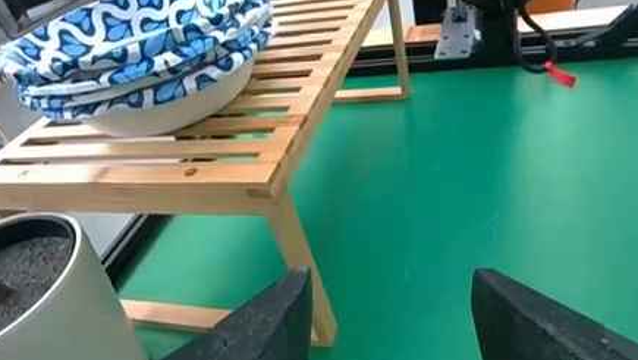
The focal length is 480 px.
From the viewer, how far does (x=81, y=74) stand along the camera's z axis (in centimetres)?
28.1

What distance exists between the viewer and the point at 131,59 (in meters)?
0.279

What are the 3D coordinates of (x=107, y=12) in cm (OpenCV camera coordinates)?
(-17.4, -13.8, 41.0)

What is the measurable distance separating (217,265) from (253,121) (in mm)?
197

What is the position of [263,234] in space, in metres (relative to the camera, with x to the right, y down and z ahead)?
(-0.056, 0.056, 0.491)

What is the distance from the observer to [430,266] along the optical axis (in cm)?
40.6

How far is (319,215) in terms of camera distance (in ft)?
1.632

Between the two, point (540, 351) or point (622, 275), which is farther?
point (622, 275)

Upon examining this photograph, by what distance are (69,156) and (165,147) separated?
8.0 centimetres

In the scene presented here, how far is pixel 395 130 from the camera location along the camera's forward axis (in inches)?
23.08

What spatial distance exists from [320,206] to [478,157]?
0.178 m

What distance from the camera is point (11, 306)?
312 mm

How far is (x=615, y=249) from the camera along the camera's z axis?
37.0cm

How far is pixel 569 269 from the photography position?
0.366 metres

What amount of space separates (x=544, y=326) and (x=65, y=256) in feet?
1.115

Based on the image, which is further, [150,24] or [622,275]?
[150,24]

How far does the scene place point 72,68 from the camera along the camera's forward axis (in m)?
0.278

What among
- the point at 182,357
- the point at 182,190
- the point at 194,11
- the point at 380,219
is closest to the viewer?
the point at 182,357

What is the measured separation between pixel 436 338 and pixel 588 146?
27.7 centimetres

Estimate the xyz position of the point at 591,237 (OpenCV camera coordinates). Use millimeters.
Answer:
(232, 48, 385)

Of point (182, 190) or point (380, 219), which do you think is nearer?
point (182, 190)

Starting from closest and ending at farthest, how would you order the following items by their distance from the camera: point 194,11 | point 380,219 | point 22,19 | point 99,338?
point 99,338, point 194,11, point 380,219, point 22,19

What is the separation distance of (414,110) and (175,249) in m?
0.334
